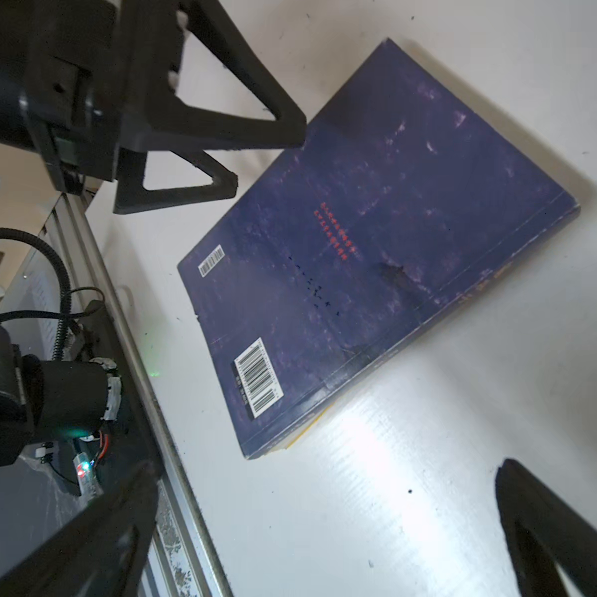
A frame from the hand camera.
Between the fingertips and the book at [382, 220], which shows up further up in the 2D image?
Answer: The book at [382, 220] is further up in the 2D image.
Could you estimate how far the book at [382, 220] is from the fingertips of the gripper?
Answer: Distance is 12.6 cm.
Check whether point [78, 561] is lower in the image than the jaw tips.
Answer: Yes.
